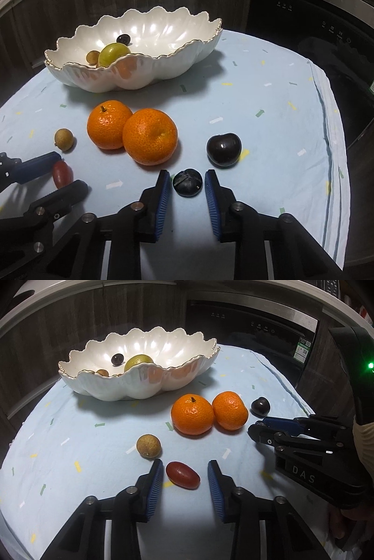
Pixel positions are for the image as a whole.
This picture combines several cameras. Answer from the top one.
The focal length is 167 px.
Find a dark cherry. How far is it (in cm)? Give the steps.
Pixel: (224, 149)
Edge pixels: (207, 154), (242, 147)
Apparent span = sqrt((242 - 207)^2 + (154 - 147)^2) = 36 px
Real span ≈ 2.8 cm
Distance from the camera = focal length * real span / apparent span = 167 * 2.8 / 36 = 13.0 cm
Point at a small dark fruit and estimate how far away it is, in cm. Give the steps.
Pixel: (187, 182)
Edge pixels: (182, 170), (193, 196)
Apparent span = sqrt((193 - 182)^2 + (196 - 170)^2) = 28 px
Real span ≈ 2.0 cm
Distance from the camera = focal length * real span / apparent span = 167 * 2.0 / 28 = 11.9 cm
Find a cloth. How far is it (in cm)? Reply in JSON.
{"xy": [279, 106], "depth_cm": 18.3}
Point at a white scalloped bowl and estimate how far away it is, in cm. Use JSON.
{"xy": [184, 62], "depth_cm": 16.4}
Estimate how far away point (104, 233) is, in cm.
6.2
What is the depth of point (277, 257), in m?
0.049
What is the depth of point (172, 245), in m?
0.093
